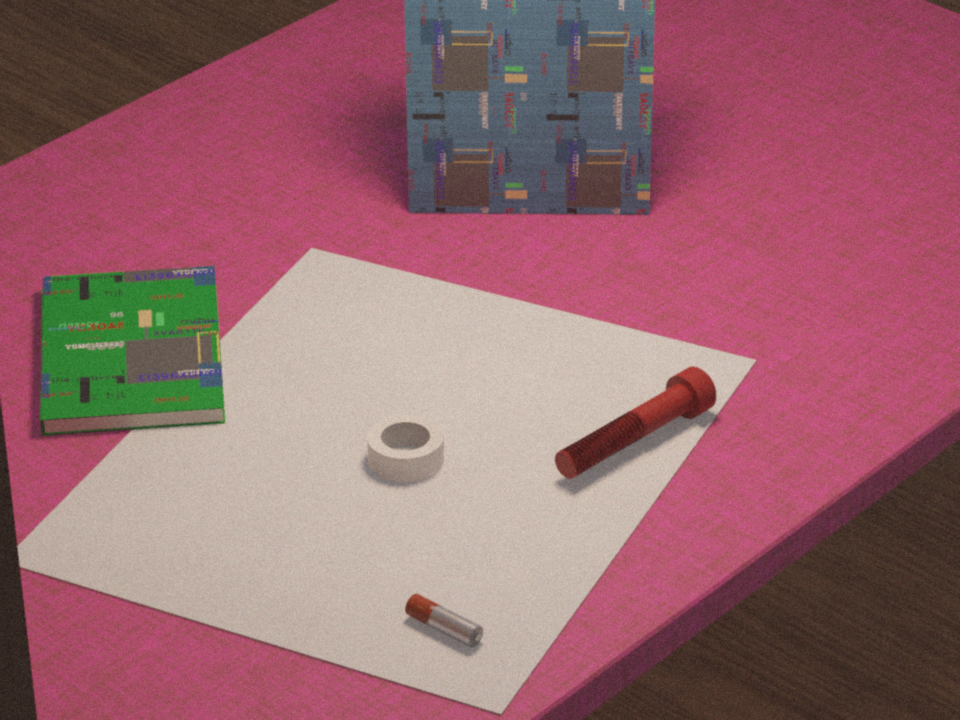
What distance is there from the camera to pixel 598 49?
2.181 m

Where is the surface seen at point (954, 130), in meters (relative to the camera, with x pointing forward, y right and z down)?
(2.356, 0.361, -0.174)

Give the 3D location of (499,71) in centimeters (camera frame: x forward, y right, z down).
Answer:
(219.3, 1.4, -20.4)

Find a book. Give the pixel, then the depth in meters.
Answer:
(130, 351), 2.088 meters

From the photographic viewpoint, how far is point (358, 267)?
2198 mm

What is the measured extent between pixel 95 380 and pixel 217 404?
88 mm

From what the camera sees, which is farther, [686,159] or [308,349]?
[686,159]

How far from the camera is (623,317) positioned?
214.4cm

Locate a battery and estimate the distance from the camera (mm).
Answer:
(444, 620), 1847 mm

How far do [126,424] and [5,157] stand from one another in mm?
1582

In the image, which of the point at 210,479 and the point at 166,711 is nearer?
the point at 166,711

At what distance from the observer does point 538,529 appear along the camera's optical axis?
76.42 inches

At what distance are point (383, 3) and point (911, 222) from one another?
52.4 centimetres

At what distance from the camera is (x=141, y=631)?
1.862m

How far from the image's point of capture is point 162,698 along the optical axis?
1.811 meters

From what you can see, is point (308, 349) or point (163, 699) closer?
point (163, 699)

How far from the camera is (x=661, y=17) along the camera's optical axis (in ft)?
8.243

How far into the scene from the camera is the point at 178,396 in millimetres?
2043

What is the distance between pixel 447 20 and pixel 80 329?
1.103ft
